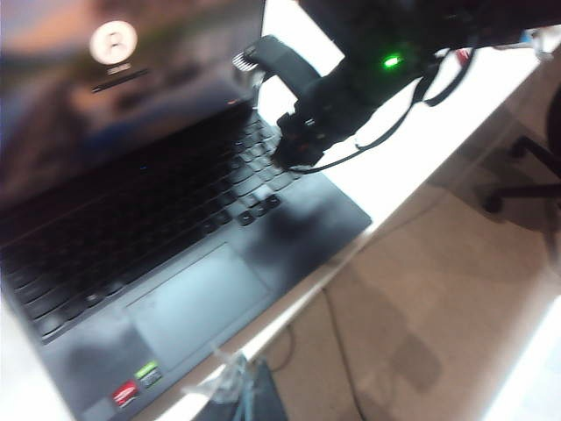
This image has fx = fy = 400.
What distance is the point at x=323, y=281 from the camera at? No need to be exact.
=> 45 cm
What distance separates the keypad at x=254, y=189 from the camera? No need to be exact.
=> 49 cm
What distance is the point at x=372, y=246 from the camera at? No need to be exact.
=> 141 cm
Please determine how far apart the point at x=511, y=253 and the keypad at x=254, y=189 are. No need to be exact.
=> 136 cm
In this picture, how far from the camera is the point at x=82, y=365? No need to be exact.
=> 35 cm
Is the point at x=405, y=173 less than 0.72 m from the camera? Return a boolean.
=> true
